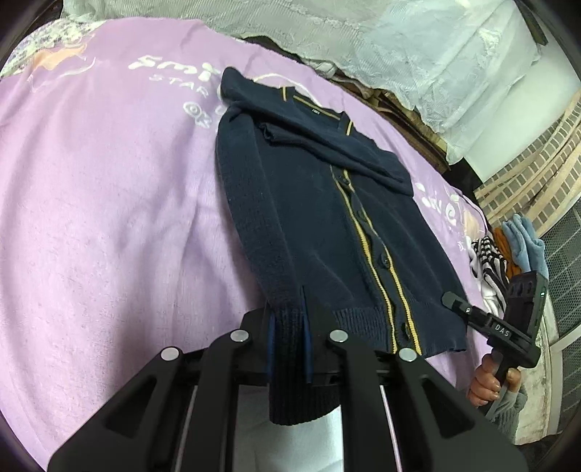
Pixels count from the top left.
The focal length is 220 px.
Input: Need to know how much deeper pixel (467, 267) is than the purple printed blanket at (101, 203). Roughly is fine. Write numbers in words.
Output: twenty-nine centimetres
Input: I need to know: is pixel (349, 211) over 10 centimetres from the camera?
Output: yes
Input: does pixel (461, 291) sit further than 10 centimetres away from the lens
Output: yes
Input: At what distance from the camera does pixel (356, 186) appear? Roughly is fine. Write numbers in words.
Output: twenty-six centimetres
